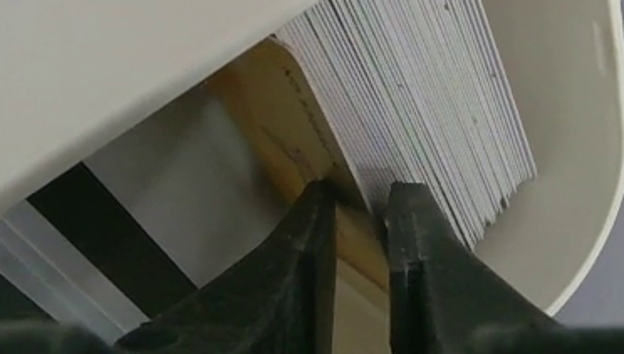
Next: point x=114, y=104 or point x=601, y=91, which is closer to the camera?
Point x=114, y=104
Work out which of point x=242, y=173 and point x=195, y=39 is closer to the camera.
Point x=195, y=39
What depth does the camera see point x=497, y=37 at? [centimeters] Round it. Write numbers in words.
Fifteen centimetres
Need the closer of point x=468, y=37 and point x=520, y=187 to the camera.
Point x=468, y=37
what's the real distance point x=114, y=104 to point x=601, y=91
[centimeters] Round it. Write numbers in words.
Ten centimetres
